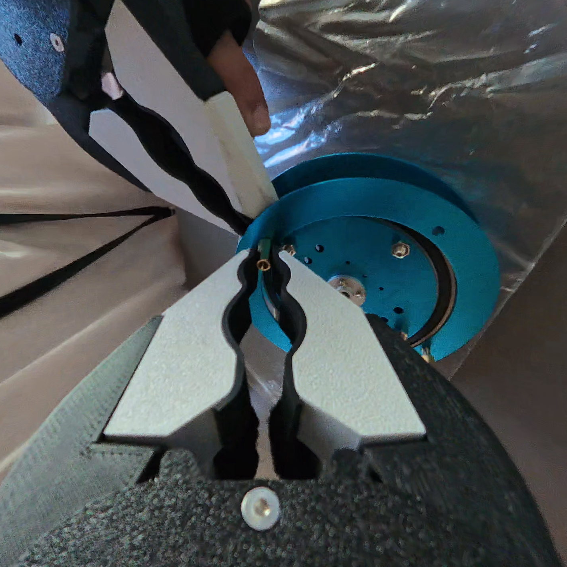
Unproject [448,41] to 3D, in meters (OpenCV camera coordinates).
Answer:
(0.067, -0.099, 0.137)

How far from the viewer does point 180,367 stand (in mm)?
77

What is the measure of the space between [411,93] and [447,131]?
2.4 cm

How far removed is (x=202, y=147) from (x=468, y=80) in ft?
0.367

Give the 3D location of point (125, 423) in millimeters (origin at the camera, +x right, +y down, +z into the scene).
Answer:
(-33, 29, 64)

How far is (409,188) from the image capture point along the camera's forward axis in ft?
0.396

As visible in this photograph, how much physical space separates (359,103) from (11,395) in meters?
0.310

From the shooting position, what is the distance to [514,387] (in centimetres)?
16.7

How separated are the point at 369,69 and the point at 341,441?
0.167 metres

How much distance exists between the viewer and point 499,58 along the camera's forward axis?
129 mm

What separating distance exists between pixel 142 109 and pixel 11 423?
24.8cm

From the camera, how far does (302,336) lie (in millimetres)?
88

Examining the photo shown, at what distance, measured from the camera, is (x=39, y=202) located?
11.28 inches

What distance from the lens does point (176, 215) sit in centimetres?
31.4

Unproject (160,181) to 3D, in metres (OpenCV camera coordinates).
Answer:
(-0.059, -0.048, 0.148)

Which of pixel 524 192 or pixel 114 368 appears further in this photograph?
pixel 524 192

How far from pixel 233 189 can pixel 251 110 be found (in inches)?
1.53

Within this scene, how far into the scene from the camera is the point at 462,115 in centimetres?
14.2

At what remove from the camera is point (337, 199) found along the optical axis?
5.08 inches
